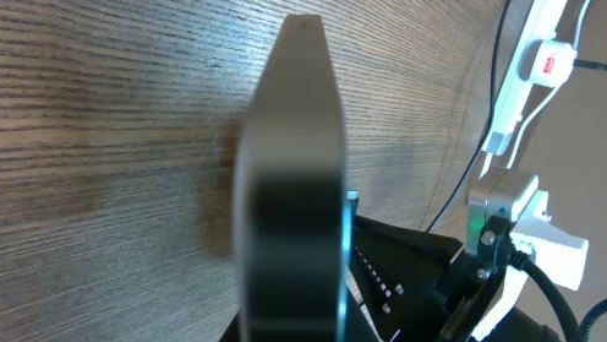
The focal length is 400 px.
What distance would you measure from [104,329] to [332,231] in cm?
15.3

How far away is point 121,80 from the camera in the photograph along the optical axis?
0.12m

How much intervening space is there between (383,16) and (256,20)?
0.316 ft

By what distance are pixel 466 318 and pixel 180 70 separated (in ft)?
0.59

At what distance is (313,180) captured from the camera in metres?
0.05

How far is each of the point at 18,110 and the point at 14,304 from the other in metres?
0.07

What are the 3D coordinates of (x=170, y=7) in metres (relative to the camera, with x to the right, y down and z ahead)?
(-0.043, -0.053, 0.127)

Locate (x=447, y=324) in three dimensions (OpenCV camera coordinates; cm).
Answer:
(7.4, 7.8, 20.5)

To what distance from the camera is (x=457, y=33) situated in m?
0.31

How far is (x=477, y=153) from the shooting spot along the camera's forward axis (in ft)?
1.63

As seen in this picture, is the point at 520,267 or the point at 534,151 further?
the point at 534,151

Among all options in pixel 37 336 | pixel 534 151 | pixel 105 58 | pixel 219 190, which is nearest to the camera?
pixel 105 58

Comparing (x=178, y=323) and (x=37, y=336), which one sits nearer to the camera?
(x=37, y=336)

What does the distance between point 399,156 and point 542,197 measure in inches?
5.13

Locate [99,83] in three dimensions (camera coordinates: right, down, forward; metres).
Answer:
(-0.062, -0.027, 0.120)

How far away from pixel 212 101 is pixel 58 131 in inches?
2.19

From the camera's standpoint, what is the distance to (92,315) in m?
0.16

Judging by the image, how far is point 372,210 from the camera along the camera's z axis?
1.060 feet

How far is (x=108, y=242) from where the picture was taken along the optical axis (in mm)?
147

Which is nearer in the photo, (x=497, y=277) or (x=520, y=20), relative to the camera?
(x=497, y=277)

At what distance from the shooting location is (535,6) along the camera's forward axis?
43.3 cm

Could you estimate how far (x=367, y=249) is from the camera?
0.823 feet

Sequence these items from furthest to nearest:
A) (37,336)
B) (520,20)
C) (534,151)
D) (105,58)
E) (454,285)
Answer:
(534,151), (520,20), (454,285), (37,336), (105,58)
